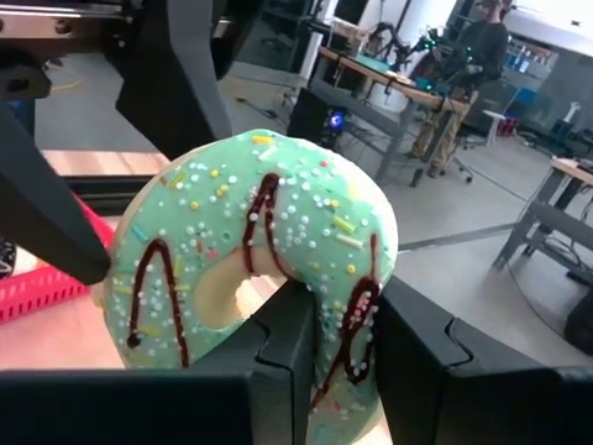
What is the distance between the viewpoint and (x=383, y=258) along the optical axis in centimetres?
8.6

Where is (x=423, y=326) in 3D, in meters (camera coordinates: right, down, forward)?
(0.023, 0.019, 0.071)

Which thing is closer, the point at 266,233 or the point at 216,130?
the point at 266,233

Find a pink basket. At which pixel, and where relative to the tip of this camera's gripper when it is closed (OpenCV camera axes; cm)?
[3,291], offset (-24.6, 3.6, 21.4)

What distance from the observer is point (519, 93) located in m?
4.784

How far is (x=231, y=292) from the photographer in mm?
97

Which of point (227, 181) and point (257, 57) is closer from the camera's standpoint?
point (227, 181)

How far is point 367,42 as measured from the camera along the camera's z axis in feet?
11.815

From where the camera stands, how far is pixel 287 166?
0.086m

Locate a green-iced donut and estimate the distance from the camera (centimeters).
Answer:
[251, 261], 9.1 centimeters

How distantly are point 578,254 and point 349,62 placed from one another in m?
2.389

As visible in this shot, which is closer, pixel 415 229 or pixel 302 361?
pixel 302 361

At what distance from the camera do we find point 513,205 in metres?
4.227

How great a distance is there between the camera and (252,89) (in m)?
4.831

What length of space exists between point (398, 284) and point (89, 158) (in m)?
0.647

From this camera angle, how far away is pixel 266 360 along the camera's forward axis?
0.061 metres

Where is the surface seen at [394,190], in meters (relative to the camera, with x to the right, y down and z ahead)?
(0.859, -0.276, 3.496)

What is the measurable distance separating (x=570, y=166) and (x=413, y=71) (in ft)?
5.569

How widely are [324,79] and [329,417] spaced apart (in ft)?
12.670
